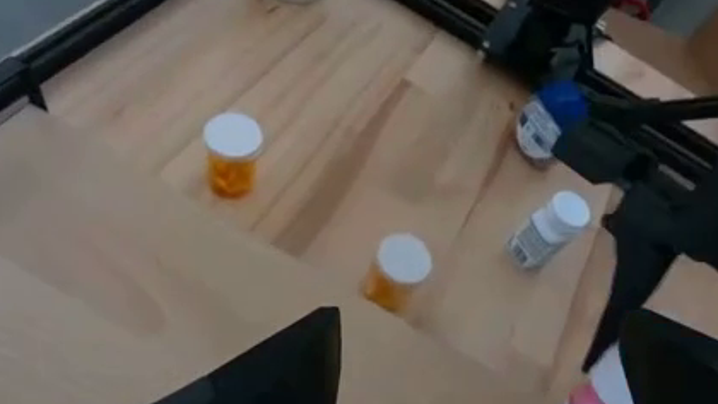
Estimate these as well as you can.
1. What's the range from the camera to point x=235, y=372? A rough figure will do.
8 centimetres.
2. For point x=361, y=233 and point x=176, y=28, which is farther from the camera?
Point x=176, y=28.
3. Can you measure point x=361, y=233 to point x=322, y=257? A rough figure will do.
5 centimetres.
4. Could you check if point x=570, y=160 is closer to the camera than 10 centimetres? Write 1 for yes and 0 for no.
0
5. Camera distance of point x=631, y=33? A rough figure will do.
168 centimetres.
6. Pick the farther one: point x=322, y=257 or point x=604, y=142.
Point x=322, y=257.
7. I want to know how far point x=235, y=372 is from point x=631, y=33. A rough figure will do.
191 centimetres.
